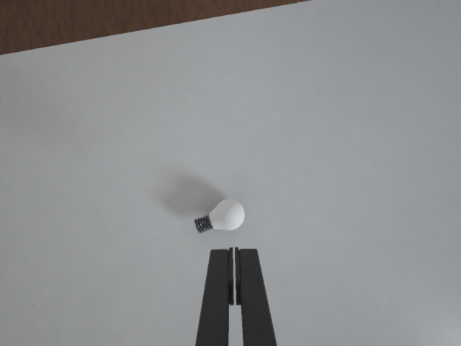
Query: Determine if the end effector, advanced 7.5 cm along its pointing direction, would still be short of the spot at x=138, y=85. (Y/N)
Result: Y.
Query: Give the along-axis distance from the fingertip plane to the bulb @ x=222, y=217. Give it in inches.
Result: 1.9 in.
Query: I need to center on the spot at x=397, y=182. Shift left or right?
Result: Right.
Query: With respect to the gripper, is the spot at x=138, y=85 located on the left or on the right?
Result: Left.
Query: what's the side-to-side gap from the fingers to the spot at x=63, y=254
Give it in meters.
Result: 0.128 m left.
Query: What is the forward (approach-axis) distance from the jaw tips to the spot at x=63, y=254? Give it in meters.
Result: 0.055 m.
